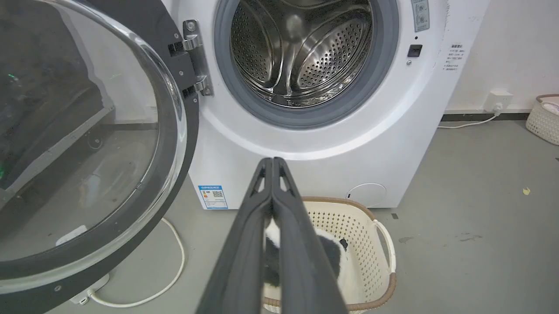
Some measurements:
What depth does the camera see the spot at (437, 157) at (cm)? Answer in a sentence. It's roughly 86.1 cm from the lens.
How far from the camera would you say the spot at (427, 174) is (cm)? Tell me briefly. Depth: 79.2 cm.
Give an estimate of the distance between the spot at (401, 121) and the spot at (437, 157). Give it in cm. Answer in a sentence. It's about 57.1 cm.
